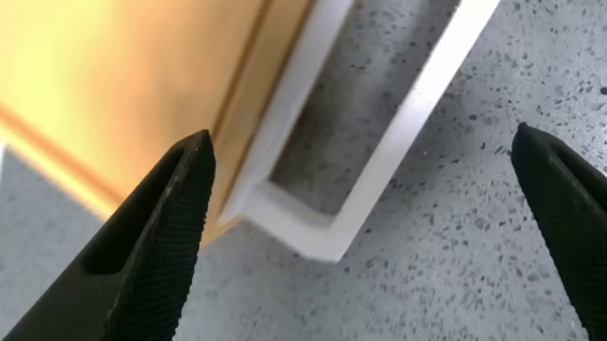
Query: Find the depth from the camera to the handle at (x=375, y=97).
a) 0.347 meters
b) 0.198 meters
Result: b
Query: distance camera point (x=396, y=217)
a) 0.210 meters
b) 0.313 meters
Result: a
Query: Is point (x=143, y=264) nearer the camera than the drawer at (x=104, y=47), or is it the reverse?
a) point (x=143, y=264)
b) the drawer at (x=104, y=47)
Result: a
